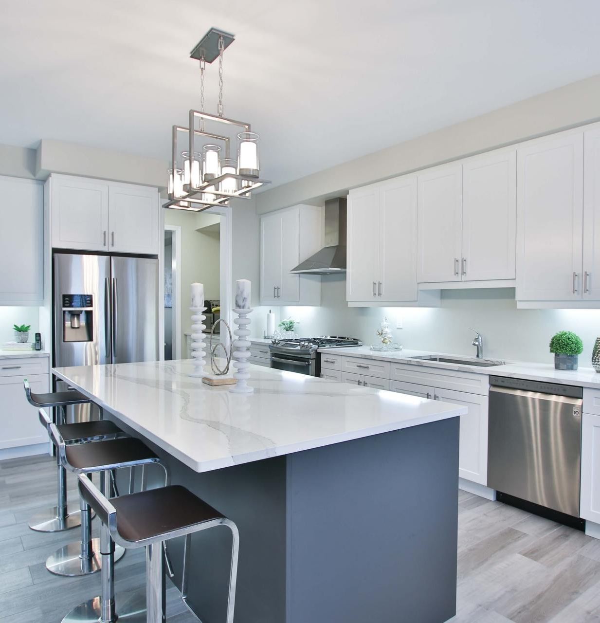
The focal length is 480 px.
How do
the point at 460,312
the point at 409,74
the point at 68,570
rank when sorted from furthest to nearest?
the point at 460,312 > the point at 409,74 > the point at 68,570

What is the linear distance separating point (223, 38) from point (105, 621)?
2565mm

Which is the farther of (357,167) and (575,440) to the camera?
(357,167)

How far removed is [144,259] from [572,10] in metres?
3.70

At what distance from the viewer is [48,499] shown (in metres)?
3.22

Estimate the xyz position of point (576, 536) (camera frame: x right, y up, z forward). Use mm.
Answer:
(1558, -1269, 2695)

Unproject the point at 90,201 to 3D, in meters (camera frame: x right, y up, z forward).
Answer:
(-1.87, 0.98, 4.26)

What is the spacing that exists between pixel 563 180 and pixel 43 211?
4.17 metres

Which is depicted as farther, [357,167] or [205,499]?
[357,167]

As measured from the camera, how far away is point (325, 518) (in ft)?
5.07

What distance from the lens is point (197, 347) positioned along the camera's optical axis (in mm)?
2729

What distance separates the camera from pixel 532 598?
7.00ft

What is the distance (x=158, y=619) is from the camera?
1447mm

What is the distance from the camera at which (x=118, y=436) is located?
8.26 ft

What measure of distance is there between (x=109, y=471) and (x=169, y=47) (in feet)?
7.43

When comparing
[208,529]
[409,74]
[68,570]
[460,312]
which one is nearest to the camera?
[208,529]

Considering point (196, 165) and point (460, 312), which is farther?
point (460, 312)

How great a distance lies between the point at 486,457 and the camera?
3156 mm

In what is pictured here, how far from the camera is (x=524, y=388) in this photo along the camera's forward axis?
115 inches

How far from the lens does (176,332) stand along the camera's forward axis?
6867mm

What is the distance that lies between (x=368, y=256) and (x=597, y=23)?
2388mm

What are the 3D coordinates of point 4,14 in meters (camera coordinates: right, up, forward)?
(-1.38, 1.39, 2.24)

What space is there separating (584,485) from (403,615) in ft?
4.88
